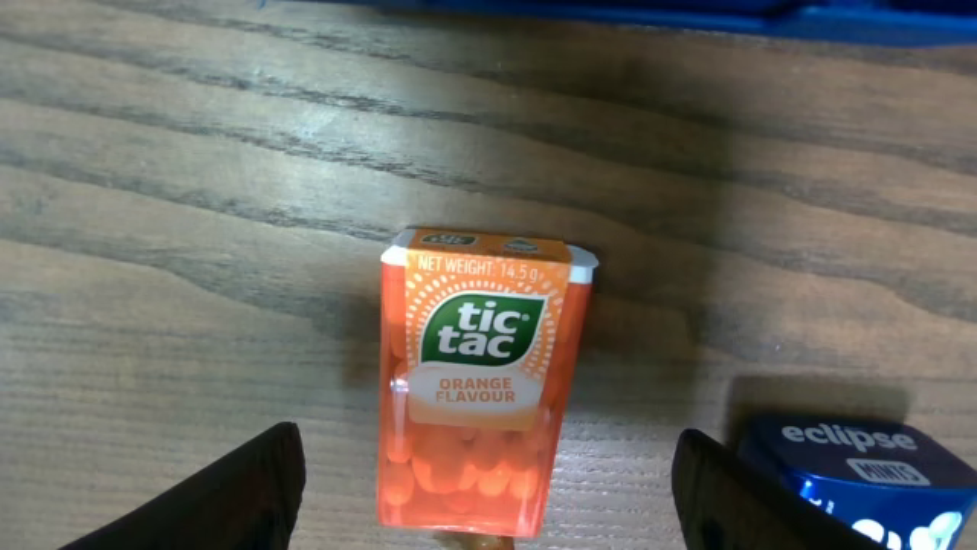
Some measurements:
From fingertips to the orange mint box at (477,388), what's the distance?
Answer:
0.014 m.
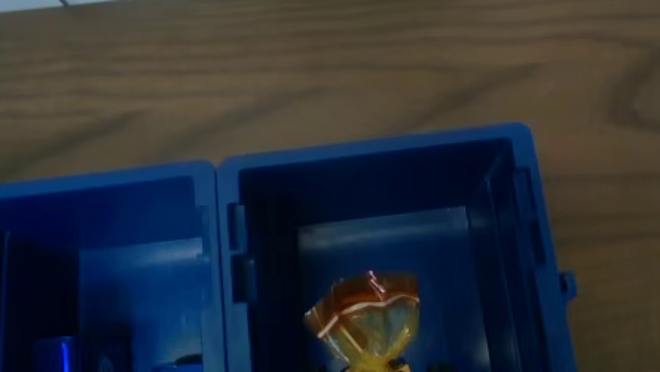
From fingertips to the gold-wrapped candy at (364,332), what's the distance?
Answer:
0.015 m.
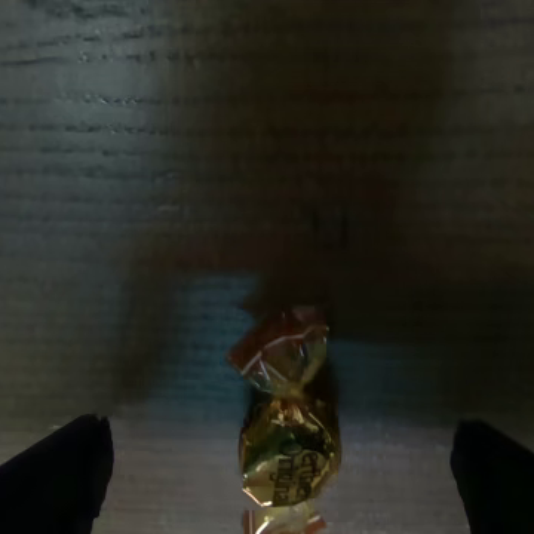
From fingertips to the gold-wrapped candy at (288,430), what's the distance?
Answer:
0.011 m.
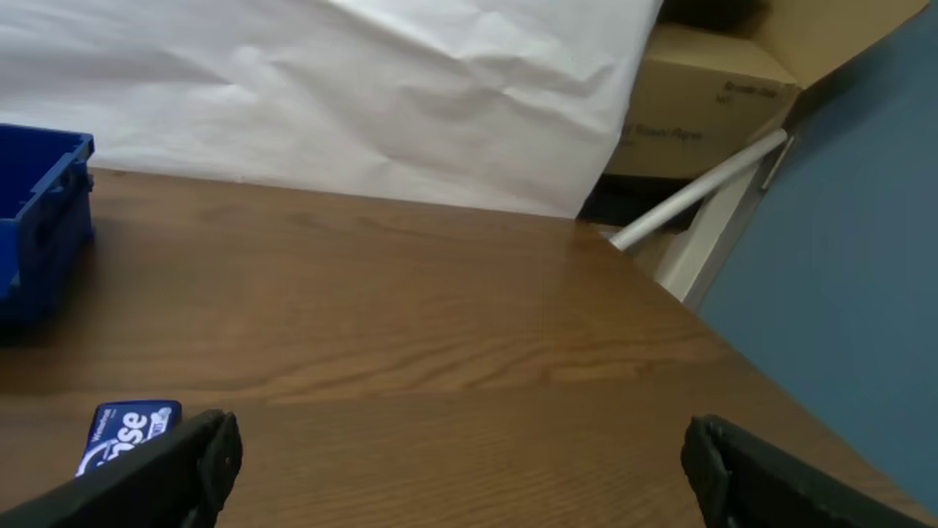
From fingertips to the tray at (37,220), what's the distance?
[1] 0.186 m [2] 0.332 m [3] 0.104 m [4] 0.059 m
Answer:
2
